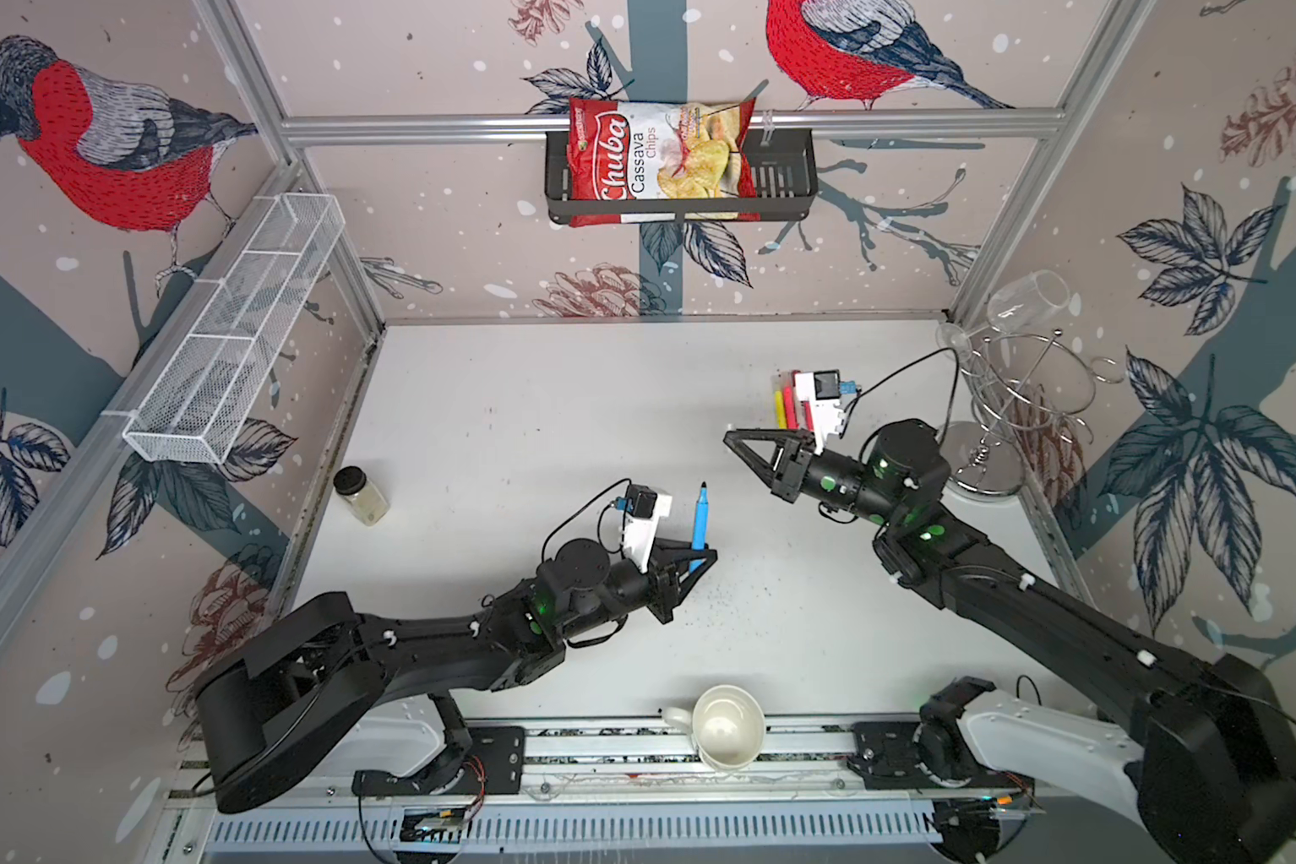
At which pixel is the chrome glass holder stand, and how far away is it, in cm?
(1032, 389), 103.2 cm
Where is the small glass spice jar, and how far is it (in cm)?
(355, 487), 88.1 cm
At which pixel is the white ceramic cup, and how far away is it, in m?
(726, 720), 0.768 m
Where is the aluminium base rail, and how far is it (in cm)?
(598, 785), 73.6 cm
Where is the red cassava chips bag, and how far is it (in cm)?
(628, 161), 89.9 cm
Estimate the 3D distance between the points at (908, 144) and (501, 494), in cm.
87.3
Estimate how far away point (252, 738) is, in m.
0.42
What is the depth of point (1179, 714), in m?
0.41
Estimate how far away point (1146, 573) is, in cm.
81.6
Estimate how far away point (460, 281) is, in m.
1.21
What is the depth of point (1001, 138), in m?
0.98
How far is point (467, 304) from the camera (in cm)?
125.6
